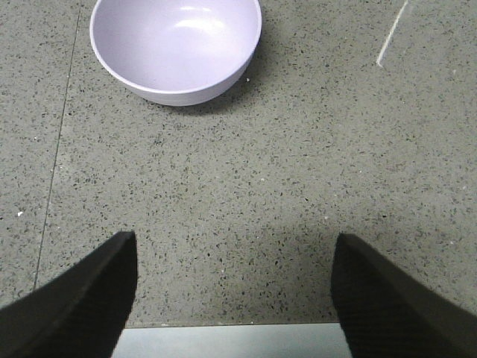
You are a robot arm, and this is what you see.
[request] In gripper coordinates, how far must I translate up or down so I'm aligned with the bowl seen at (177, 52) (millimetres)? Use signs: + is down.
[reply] -47
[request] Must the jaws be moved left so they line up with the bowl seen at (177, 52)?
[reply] Yep
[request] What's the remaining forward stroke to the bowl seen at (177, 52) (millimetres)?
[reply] 252
